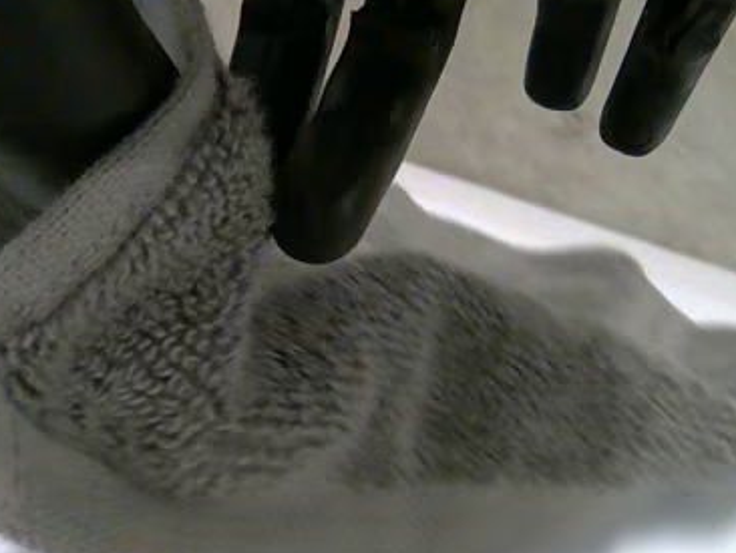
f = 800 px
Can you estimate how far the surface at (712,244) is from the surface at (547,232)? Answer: 136 mm.
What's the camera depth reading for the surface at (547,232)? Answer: 632 mm.
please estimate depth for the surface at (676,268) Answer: 624 mm.
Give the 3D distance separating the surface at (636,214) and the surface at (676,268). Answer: 63 mm.
